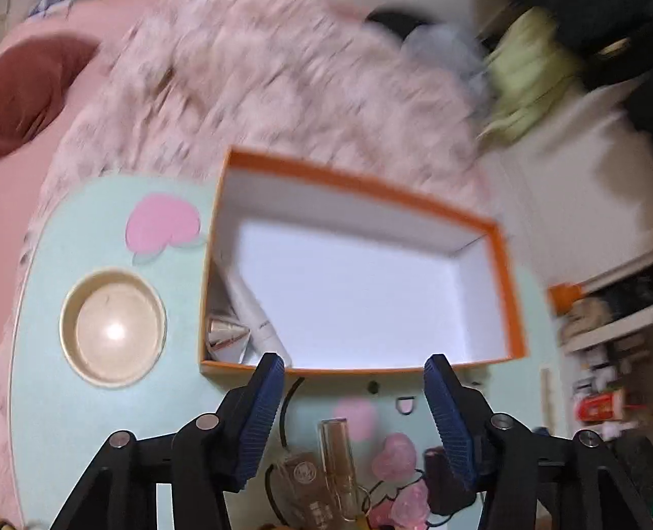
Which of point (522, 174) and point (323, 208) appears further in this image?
point (522, 174)

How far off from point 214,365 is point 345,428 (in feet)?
0.35

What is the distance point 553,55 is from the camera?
59.2cm

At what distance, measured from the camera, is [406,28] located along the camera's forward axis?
924 millimetres

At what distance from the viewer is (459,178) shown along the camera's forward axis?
2.322 feet

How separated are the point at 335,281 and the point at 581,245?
78.9 centimetres

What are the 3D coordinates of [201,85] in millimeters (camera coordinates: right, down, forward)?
(-238, -336, 482)

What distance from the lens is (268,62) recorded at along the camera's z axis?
1.445 ft

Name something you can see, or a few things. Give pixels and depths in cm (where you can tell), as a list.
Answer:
- brown bottle (308, 495): 14.0 cm
- clear bottle (338, 465)
- white tube (257, 312): 20.0 cm
- folded silver packet (227, 335): 18.7 cm
- pink fluffy blanket (277, 79): 45.2 cm
- mint table (99, 414): 14.5 cm

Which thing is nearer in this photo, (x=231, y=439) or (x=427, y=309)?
(x=231, y=439)

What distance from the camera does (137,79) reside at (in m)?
0.45

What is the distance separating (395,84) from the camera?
2.616 feet

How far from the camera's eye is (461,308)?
28.7cm

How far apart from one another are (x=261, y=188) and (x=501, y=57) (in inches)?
43.18

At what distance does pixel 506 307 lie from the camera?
23.9cm

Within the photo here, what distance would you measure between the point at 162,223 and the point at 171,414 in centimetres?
13.9

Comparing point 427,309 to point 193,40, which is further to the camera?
point 193,40

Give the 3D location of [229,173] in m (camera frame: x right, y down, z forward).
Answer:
(-0.065, -0.061, 0.195)
